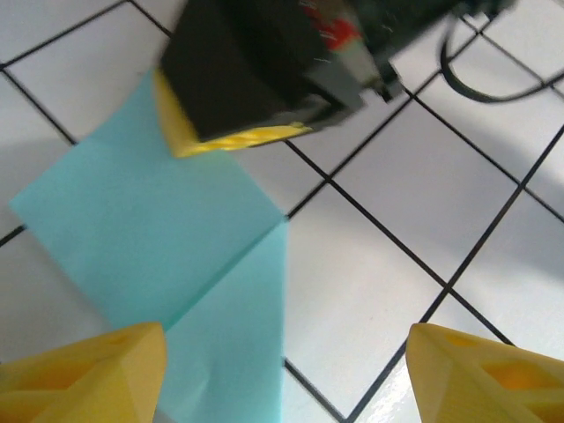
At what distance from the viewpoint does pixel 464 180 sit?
0.790ft

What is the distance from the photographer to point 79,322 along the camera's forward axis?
0.180 metres

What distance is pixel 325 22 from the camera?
0.086 meters

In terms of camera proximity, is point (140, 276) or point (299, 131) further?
point (140, 276)

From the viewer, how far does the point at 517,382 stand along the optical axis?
0.237 ft

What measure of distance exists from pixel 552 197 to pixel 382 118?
0.437ft

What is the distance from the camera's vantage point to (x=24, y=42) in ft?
0.759

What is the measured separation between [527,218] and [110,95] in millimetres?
293

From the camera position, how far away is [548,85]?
0.282 m

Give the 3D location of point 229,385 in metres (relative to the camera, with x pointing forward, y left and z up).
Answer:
(0.178, 0.026, -0.088)

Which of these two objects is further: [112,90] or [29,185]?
[112,90]

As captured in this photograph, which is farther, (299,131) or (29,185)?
(29,185)

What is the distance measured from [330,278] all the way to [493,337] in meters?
0.104

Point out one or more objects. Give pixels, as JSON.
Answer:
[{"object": "black cable", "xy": [477, 94]}]

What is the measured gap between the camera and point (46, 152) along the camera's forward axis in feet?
0.683

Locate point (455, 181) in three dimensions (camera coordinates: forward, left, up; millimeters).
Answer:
(239, -121, 22)

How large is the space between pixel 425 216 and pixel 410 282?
0.151 feet

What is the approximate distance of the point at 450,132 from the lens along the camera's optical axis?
0.830 ft
